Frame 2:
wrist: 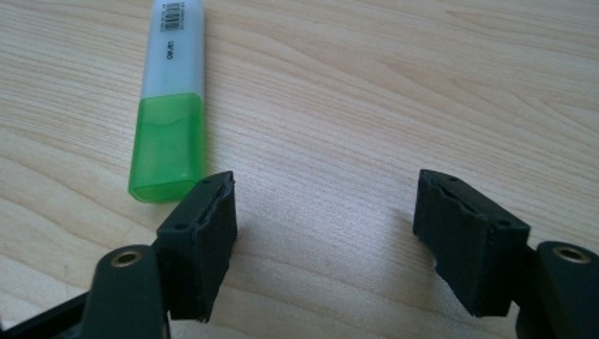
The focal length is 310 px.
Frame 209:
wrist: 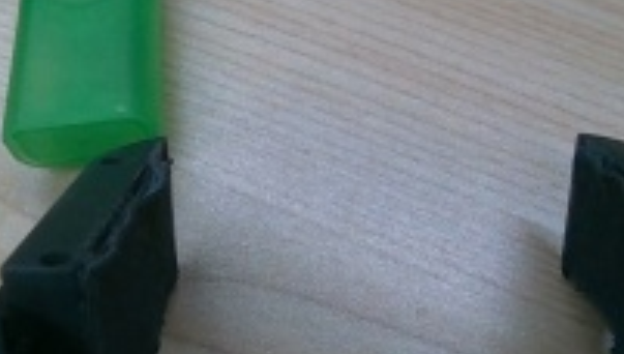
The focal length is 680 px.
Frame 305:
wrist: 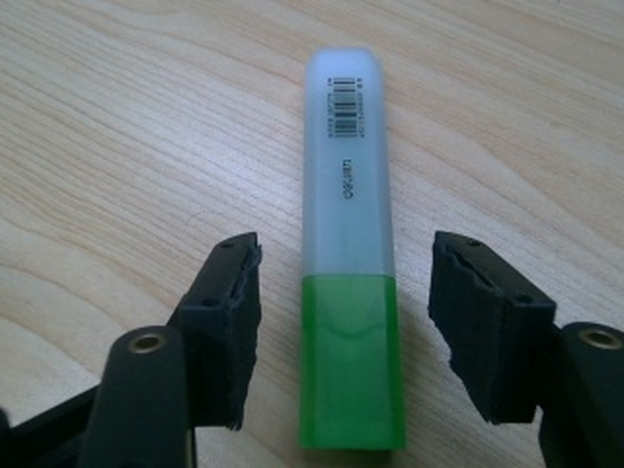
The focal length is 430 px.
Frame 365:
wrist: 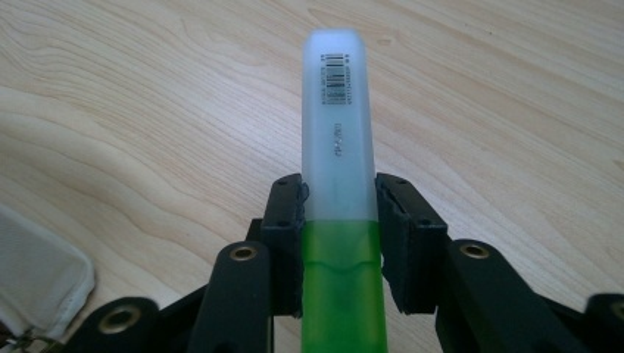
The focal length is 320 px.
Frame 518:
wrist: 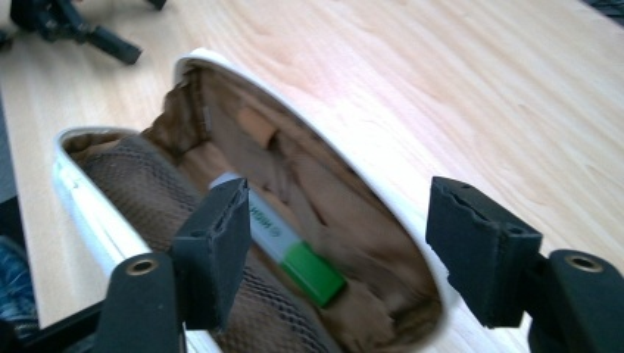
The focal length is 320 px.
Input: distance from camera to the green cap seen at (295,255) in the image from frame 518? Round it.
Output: 22 cm
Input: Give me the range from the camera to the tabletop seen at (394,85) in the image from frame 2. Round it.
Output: 14 cm
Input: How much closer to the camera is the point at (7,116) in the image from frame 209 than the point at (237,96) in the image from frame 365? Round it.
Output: 10 cm
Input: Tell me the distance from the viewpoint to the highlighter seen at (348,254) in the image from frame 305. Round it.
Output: 11 cm
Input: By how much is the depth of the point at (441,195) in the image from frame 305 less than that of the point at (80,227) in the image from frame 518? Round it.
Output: 3 cm
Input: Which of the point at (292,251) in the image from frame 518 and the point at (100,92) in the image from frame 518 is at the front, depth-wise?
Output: the point at (292,251) in the image from frame 518
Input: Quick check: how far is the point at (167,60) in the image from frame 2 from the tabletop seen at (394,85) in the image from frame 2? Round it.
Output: 10 cm
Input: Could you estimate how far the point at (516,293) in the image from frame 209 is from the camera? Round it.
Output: 11 cm
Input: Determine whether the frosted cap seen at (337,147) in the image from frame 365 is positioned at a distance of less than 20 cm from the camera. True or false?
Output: true
